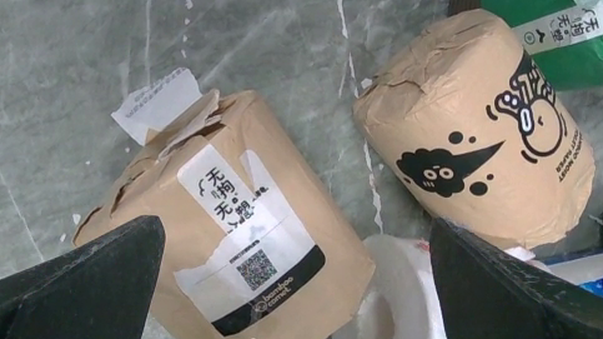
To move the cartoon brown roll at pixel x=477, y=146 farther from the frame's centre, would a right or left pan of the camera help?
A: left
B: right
A: left

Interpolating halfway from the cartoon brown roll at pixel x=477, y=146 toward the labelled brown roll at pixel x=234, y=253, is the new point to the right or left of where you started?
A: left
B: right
A: left

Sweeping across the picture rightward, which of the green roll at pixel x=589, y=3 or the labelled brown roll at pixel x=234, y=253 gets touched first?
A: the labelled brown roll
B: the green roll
A: the labelled brown roll

